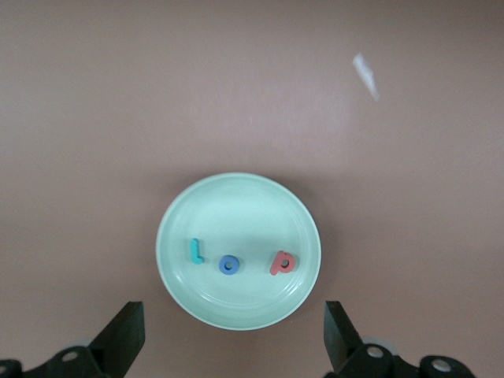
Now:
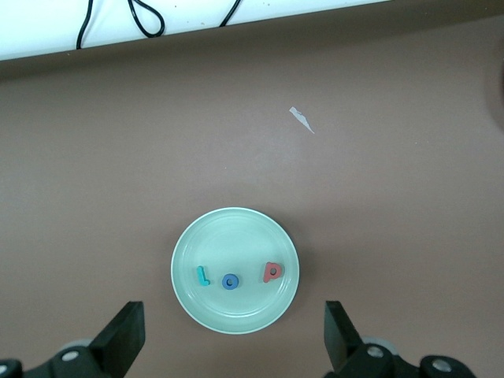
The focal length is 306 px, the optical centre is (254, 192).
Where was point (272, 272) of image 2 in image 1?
[283, 264]
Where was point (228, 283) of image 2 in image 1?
[227, 267]
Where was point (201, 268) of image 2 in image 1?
[196, 241]
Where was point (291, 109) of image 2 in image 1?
[356, 58]
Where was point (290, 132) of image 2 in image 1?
[347, 90]
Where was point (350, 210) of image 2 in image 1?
[398, 207]
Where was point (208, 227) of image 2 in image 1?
[214, 192]
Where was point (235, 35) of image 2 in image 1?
out of view
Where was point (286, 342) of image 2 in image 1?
[281, 345]
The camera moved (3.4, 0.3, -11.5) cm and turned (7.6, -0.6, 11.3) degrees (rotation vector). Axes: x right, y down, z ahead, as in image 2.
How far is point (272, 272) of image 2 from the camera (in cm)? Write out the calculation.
Same point in image 1: (283, 264)
Lens distortion: small
With the camera's turn undone = (283, 264) rotated by (-7.6, 0.6, -11.3) degrees = (306, 300)
Disparity in x = 306 - 272 = 34 px
Pixels from centre = 306 - 254 = 52 px
Depth = (focal length * move right - pixels from centre * move ahead) / disparity = (306 * 3.4 - 52 * (-11.5)) / 34 = (1040.4 - (-598)) / 34 = 1638.4 / 34 = 48.2 cm
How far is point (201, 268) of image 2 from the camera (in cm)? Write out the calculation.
Same point in image 1: (196, 241)
Lens distortion: small
With the camera's turn undone = (196, 241) rotated by (-7.6, 0.6, -11.3) degrees = (213, 294)
Disparity in y = 294 - 268 = 26 px
Pixels from centre = 294 - 192 = 102 px
Depth = (focal length * move down - pixels from centre * move ahead) / disparity = (306 * 0.3 - 102 * (-11.5)) / 26 = (91.8 - (-1173)) / 26 = 1264.8 / 26 = 48.6 cm
